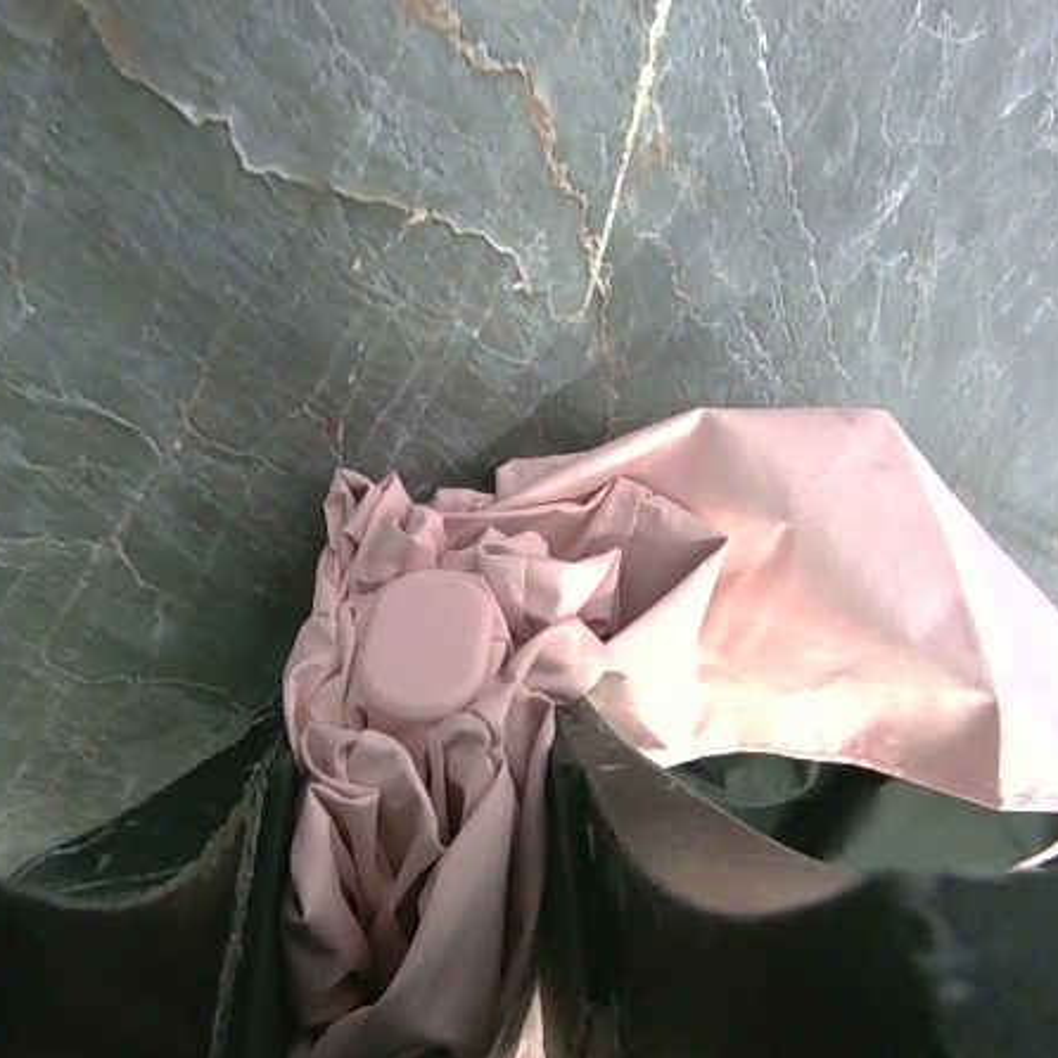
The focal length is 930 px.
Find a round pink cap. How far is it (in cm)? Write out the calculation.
Location: (428, 641)
Edge pixels: (363, 636), (489, 657)
Apparent span = √((489 - 363)² + (657 - 636)²) = 128 px
Physical span ≈ 1.5 cm
Depth = focal length · physical span / apparent span = 930 · 1.5 / 128 = 10.9 cm
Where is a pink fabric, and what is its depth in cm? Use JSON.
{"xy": [769, 580], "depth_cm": 13.3}
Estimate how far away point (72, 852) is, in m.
0.08
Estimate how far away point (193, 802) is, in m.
0.09
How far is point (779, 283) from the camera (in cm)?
17.6
